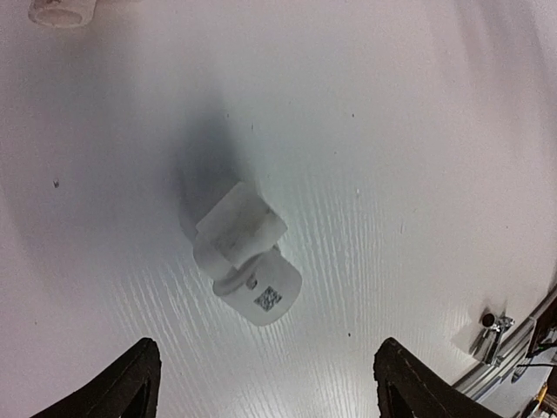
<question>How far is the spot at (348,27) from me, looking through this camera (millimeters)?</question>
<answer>The spot at (348,27) sits about 159 mm away.</answer>
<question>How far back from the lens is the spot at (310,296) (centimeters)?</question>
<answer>18.3 cm from the camera.</answer>
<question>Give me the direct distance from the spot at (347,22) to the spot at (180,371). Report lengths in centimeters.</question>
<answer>roughly 24.7 cm</answer>
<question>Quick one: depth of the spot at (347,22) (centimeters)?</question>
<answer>The camera is 15.8 cm from the spot at (347,22).</answer>
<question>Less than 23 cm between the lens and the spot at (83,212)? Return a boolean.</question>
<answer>true</answer>
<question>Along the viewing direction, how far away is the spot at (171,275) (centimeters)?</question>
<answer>15.4 cm, roughly.</answer>
